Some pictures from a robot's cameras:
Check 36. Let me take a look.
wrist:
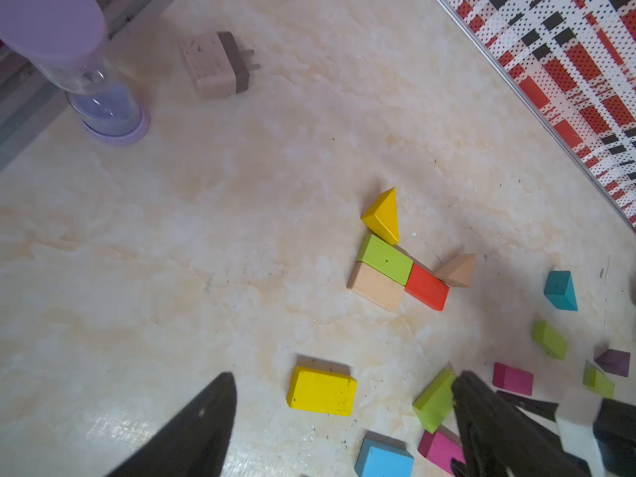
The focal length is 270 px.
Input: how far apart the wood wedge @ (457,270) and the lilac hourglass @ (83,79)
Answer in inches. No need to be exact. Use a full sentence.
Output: distance from the wood wedge @ (457,270) to the lilac hourglass @ (83,79) is roughly 14 in
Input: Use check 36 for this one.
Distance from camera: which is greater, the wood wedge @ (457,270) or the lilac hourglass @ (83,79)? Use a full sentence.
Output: Of the two, the wood wedge @ (457,270) and the lilac hourglass @ (83,79), the farther is the wood wedge.
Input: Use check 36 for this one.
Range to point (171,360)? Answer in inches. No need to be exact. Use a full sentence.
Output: From where the picture was taken, point (171,360) is about 9 in away.
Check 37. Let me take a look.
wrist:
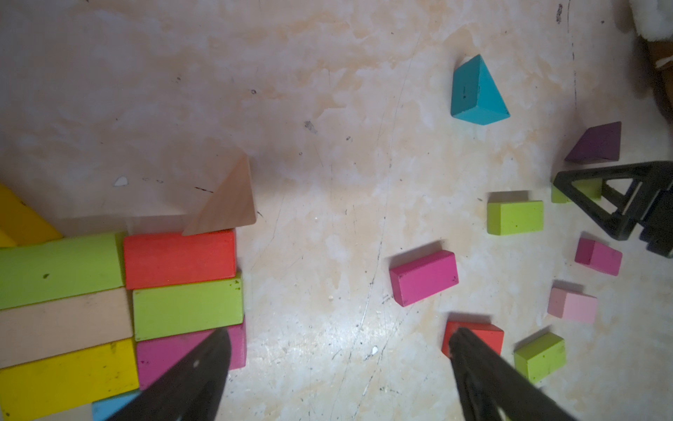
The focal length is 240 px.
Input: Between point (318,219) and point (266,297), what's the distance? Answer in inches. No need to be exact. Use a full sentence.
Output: The segment joining point (318,219) and point (266,297) has a length of 3 in.
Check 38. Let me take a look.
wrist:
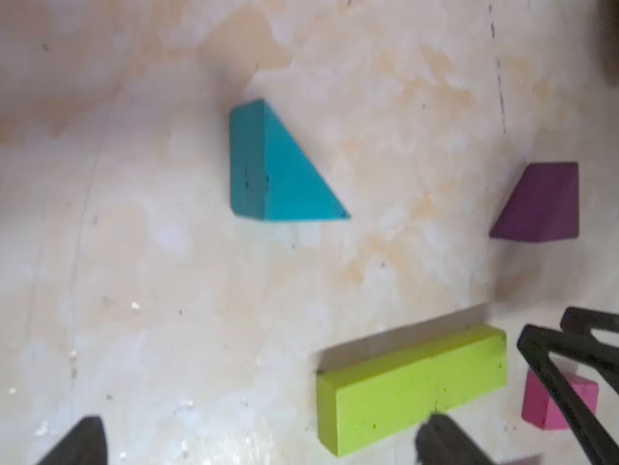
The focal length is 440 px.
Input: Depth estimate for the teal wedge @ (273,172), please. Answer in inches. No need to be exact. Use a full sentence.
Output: In camera coordinates, the teal wedge @ (273,172) has a depth of 6 in.
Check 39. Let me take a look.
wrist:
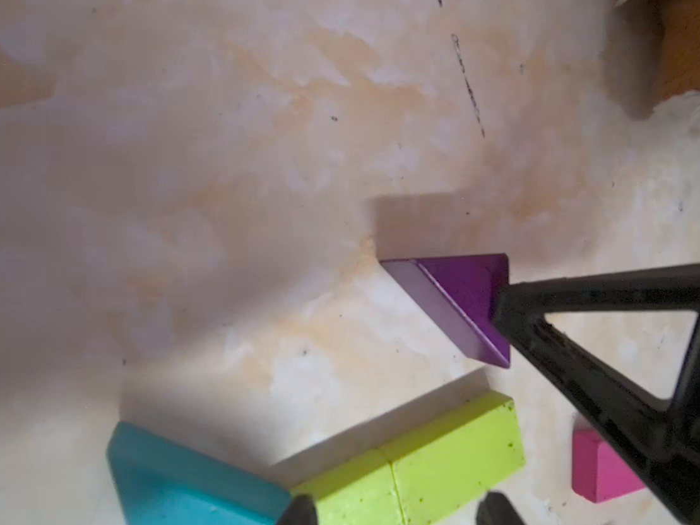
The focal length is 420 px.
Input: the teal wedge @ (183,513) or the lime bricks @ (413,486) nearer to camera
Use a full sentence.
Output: The nearer to the camera, of the teal wedge @ (183,513) and the lime bricks @ (413,486), is the teal wedge.
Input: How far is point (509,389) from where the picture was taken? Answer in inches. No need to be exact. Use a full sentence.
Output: The distance from the camera to point (509,389) is 7 in.
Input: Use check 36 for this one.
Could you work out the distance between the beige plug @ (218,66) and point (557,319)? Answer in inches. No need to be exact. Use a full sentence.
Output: distance from the beige plug @ (218,66) to point (557,319) is roughly 22 in
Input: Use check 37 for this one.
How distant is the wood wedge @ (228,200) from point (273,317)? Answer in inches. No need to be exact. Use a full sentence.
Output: The distance of point (273,317) from the wood wedge @ (228,200) is about 4 in.
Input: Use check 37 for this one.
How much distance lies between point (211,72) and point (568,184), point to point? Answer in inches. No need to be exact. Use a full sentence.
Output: The real-world distance between point (211,72) and point (568,184) is approximately 14 in.
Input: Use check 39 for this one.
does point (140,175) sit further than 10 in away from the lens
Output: No
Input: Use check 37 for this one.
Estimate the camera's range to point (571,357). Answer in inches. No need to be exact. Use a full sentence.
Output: In camera coordinates, point (571,357) has a depth of 12 in.
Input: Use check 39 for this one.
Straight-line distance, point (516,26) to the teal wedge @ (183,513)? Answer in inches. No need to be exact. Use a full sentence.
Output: Taking depth into account, point (516,26) and the teal wedge @ (183,513) are 9 in apart.
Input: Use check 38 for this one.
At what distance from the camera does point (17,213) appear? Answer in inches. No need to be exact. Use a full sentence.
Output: Along the camera's viewing axis, point (17,213) is 5 in out.
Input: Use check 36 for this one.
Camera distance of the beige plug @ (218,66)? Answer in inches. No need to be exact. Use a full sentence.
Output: The depth of the beige plug @ (218,66) is 9 in.
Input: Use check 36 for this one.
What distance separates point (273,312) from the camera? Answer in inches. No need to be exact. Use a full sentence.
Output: In camera coordinates, point (273,312) has a depth of 10 in.
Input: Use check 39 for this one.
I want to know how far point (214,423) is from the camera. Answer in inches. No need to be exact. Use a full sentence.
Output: Point (214,423) is at a depth of 6 in.
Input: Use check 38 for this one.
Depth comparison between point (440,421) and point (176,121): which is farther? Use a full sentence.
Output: Given point (440,421) and point (176,121), the farther one from the lens is point (176,121).
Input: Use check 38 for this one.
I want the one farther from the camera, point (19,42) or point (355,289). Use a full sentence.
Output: Checking point (19,42) against point (355,289), the farther from the camera turns out to be point (355,289).
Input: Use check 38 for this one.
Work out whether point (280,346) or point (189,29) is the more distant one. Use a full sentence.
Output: Comparing point (189,29) and point (280,346), the more distant object is point (280,346).
